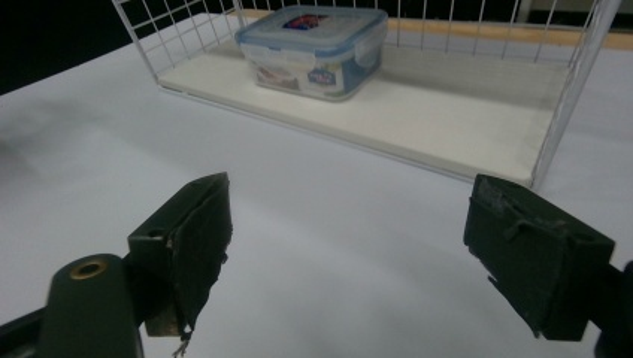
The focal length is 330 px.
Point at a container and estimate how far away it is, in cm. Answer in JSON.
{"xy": [314, 49], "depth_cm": 24.6}
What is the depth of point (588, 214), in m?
0.180
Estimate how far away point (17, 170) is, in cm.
30.0
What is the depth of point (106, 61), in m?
0.499
